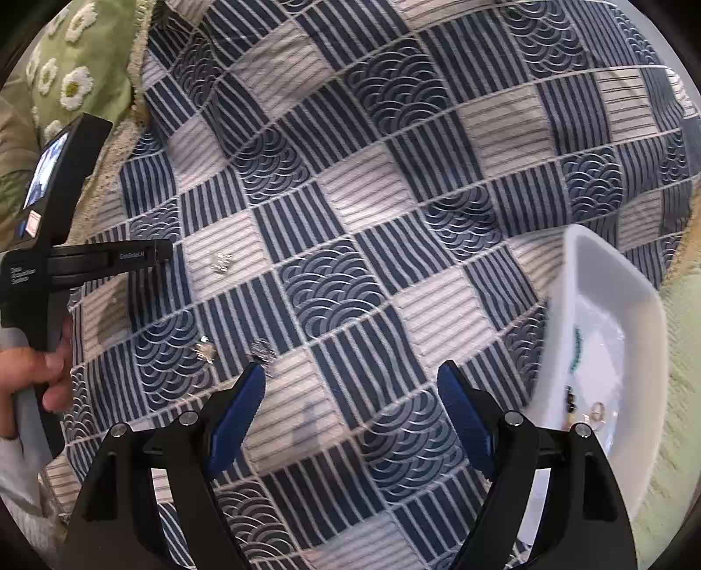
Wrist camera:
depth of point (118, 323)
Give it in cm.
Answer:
approximately 18.6 centimetres
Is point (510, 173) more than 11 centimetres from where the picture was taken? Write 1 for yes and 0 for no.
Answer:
1
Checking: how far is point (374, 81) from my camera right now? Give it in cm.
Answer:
approximately 17.0 centimetres
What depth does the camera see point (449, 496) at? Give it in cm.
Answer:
approximately 15.6 centimetres
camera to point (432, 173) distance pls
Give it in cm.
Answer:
approximately 22.5 centimetres
